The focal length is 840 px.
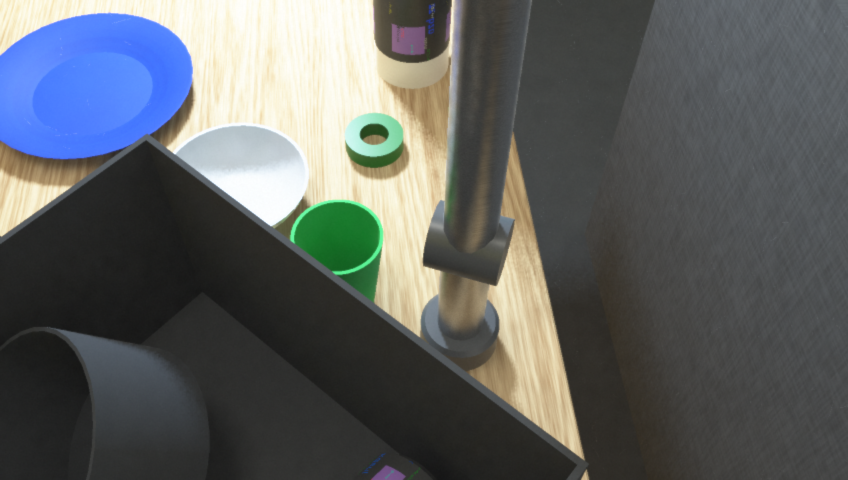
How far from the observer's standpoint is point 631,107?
152.4cm

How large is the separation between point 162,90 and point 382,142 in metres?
0.262

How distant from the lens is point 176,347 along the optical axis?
77.3cm

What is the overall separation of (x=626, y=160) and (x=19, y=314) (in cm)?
118.5

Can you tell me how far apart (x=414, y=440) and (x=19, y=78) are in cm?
64.2

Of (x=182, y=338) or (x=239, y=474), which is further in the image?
(x=182, y=338)

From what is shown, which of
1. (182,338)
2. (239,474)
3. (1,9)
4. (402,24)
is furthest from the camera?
(1,9)

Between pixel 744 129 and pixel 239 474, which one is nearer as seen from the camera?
pixel 239 474

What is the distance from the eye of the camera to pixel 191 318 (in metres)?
0.791

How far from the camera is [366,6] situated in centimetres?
106.1

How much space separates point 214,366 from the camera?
763 millimetres

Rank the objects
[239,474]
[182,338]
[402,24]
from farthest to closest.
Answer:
[402,24] → [182,338] → [239,474]

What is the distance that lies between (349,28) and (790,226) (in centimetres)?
58.2

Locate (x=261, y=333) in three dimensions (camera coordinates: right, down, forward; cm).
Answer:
(-14.8, 8.5, 76.3)

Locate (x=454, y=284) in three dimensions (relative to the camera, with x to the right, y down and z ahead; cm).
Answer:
(2.5, 3.6, 67.6)

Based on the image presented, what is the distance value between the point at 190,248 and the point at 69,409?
0.165 meters

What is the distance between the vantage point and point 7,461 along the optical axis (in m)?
0.641

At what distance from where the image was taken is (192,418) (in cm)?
59.4

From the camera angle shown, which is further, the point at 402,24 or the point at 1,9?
the point at 1,9

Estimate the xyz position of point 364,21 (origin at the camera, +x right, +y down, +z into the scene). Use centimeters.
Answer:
(-7.4, -27.2, 104.5)

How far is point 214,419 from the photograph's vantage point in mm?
733

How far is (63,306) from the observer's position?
26.01 inches

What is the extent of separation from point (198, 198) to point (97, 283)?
0.121 m
